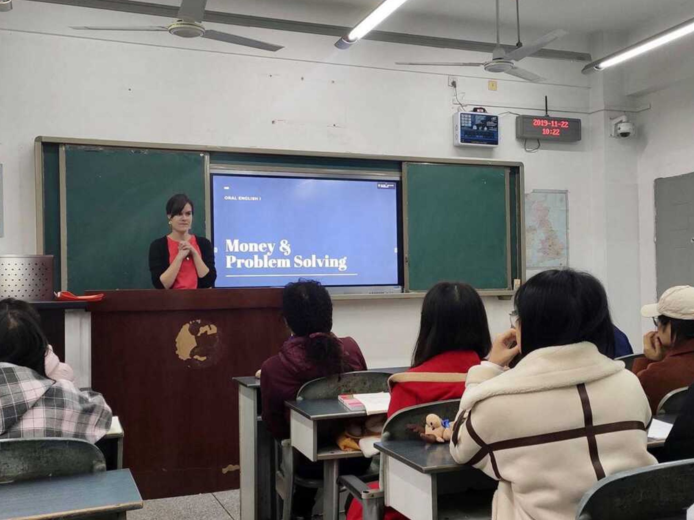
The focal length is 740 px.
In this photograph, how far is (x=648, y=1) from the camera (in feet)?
19.6

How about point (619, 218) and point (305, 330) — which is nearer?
point (305, 330)

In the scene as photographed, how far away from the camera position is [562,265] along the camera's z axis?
21.6 ft

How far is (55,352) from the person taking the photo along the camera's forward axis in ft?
11.5

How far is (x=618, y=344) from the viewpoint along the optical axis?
356 cm

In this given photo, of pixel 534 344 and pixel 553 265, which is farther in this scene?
pixel 553 265

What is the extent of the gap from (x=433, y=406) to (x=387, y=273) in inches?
157

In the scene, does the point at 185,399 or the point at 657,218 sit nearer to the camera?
the point at 185,399

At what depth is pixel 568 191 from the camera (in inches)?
264

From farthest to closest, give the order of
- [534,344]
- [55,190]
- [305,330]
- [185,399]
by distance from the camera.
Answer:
[55,190]
[185,399]
[305,330]
[534,344]

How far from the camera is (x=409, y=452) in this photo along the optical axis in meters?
1.93

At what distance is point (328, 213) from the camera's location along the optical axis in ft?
19.3

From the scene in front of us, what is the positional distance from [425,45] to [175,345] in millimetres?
3554

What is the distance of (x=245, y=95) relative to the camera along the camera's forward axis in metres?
5.73

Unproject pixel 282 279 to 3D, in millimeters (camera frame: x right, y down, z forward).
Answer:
(-487, 147, 5739)

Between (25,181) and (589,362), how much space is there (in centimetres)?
459

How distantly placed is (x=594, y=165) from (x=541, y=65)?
105cm

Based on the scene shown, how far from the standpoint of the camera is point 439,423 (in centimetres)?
206

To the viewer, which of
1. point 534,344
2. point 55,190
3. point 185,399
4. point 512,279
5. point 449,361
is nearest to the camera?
point 534,344

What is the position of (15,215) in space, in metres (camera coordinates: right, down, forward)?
(-2.24, -0.30, 5.21)

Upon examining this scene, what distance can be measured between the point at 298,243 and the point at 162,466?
7.31 ft

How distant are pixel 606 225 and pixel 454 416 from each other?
510 centimetres

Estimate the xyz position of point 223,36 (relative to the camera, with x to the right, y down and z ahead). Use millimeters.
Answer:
(-738, -1350, 4528)
